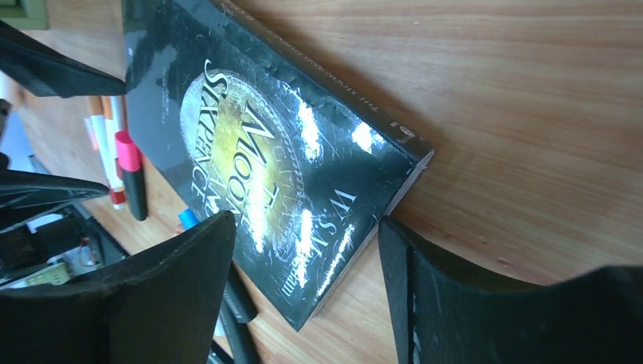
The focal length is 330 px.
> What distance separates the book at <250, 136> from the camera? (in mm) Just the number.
165
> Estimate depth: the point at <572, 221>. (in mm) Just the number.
106
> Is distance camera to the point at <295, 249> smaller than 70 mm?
no
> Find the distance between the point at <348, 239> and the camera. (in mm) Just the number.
145
